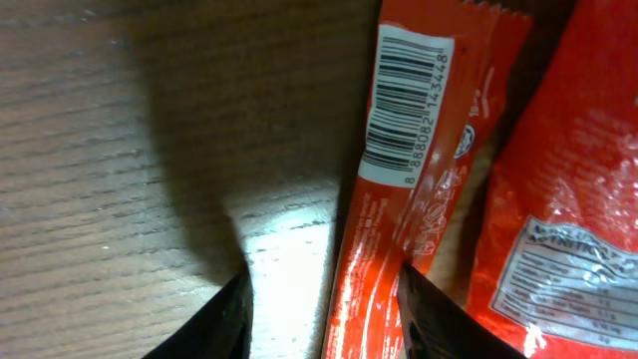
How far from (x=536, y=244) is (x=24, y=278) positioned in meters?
0.13

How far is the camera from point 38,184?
75mm

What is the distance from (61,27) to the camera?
0.06m

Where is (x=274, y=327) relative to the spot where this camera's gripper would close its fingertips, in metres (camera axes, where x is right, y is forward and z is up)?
(-0.013, 0.011, -0.014)

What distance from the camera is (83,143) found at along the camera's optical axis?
0.07m

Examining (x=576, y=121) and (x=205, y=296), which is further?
(x=205, y=296)

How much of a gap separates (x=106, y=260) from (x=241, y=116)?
0.182 feet

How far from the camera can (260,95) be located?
72 millimetres

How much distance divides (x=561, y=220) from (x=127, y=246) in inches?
4.28

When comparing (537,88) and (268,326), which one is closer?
(537,88)

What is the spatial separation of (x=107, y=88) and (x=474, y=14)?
0.257 feet

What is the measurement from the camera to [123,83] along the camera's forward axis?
68mm

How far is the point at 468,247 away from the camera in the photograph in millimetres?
101

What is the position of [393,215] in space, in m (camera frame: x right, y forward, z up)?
(0.020, 0.084, -0.010)

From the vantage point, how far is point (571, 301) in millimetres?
80

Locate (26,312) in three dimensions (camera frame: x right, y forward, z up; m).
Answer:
(-0.082, 0.091, -0.038)

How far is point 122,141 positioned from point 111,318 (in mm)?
58

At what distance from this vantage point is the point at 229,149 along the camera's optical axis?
0.253 feet

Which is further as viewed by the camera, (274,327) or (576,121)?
(274,327)

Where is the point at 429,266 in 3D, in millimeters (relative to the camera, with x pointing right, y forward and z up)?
(34, 97, -27)

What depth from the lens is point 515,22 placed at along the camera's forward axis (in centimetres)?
7.0

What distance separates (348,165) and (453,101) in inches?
1.12

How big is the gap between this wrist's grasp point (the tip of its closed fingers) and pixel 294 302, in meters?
0.01

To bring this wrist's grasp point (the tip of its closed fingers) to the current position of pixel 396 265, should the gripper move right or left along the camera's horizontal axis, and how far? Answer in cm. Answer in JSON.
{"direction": "right", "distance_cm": 2.3}

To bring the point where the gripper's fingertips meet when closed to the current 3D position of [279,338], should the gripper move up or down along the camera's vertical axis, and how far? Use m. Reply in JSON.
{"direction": "down", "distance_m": 0.019}
